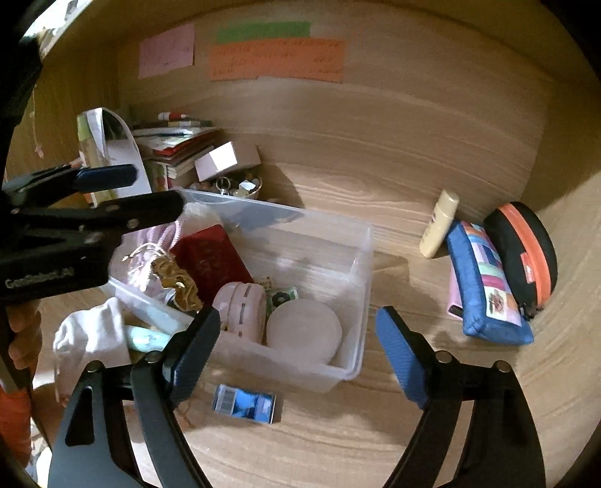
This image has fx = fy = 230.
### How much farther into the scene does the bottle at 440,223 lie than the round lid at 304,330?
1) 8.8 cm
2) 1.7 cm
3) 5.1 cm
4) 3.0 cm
1

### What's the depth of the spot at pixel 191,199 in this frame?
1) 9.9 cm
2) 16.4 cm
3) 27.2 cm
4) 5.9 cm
3

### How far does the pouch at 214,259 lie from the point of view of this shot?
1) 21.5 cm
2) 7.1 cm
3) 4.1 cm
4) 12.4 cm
1

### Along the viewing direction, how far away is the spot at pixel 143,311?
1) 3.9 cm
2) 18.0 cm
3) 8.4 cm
2

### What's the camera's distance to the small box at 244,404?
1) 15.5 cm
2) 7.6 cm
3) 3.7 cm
1

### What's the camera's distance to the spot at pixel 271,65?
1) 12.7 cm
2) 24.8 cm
2

